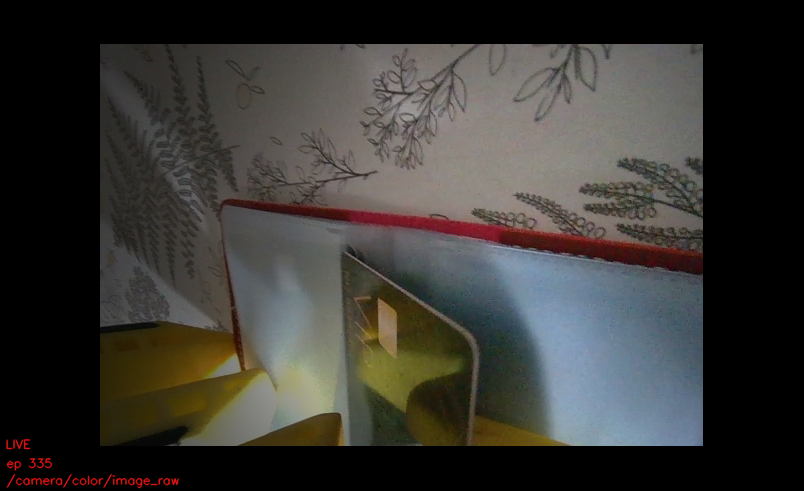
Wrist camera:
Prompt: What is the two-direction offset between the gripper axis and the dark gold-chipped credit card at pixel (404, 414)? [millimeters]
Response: 2 millimetres to the right and 10 millimetres up

